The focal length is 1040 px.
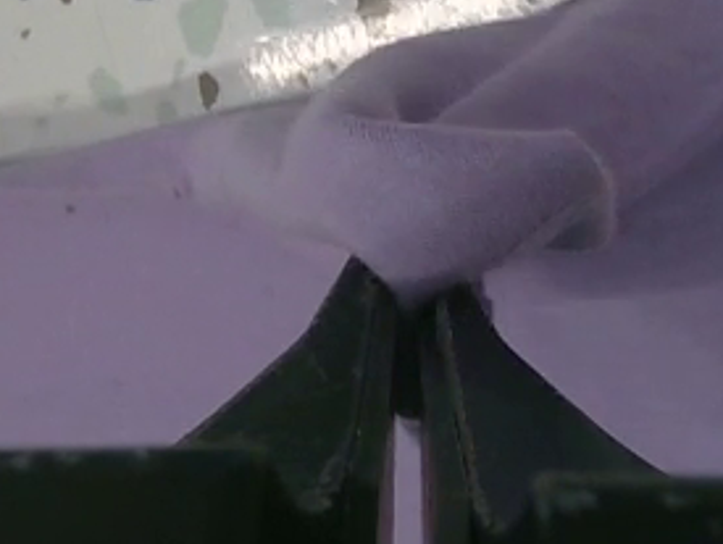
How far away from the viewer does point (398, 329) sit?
11.6 centimetres

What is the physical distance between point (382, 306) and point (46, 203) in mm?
303

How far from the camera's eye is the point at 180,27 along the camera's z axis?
1.135ft

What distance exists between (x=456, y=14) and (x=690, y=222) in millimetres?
90

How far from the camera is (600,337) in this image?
11.31 inches

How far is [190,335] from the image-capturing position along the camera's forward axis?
37.5 cm

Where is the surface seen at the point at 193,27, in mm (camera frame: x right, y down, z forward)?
(-56, -82, 343)

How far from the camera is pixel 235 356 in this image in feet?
1.202

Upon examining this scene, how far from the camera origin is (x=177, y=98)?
356 millimetres

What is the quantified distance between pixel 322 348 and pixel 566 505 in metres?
0.072

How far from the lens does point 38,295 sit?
40.6cm

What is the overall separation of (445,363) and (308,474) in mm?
29

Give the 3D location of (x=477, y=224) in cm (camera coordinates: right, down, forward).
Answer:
(1.5, -0.6, 13.6)

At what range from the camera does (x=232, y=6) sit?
1.089 feet

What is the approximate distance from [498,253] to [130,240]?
0.261m

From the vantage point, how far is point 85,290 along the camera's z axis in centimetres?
39.3

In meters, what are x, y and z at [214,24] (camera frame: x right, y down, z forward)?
(-0.049, -0.082, 0.338)

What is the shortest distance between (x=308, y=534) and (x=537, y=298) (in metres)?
0.250
